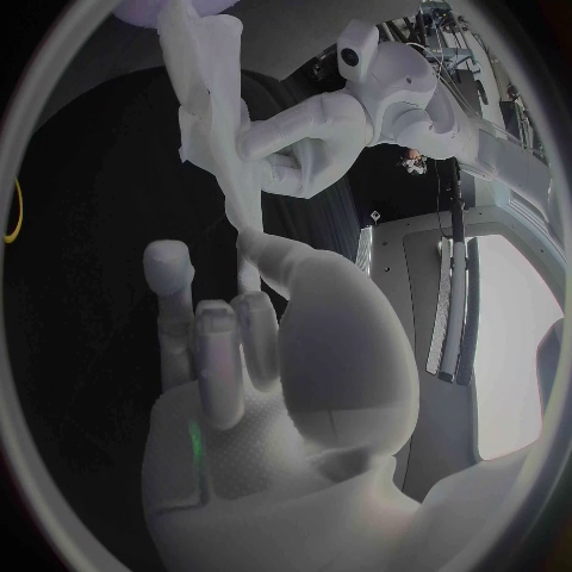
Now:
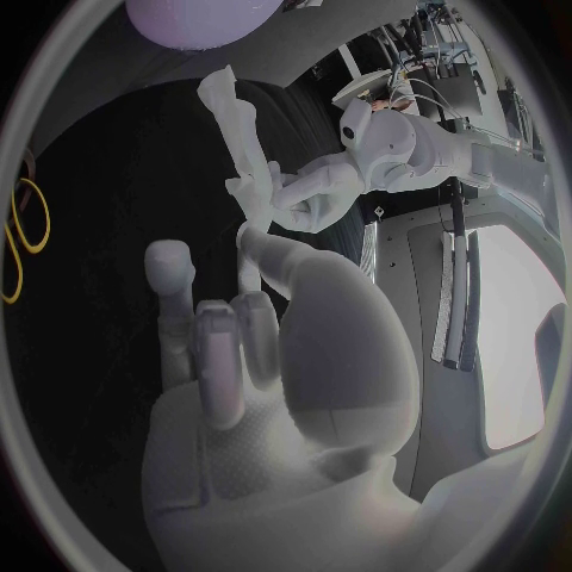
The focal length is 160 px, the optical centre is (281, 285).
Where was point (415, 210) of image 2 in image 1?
[411, 216]
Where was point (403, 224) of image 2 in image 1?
[399, 230]
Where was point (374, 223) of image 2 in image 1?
[370, 227]
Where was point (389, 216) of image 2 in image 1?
[385, 220]
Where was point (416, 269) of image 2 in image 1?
[411, 276]
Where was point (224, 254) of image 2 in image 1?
[209, 244]
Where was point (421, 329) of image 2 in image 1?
[415, 336]
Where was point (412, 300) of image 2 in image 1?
[407, 307]
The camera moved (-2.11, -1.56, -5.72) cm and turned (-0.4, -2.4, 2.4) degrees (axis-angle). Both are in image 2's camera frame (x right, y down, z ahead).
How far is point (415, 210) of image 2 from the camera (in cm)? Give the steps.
Match in image 1: (411, 216)
Lens distortion: too large to triangulate
Estimated depth ≈ 197.5 cm
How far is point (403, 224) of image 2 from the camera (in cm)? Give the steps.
Match in image 1: (399, 230)
Lens distortion: too large to triangulate
Estimated depth ≈ 200.0 cm
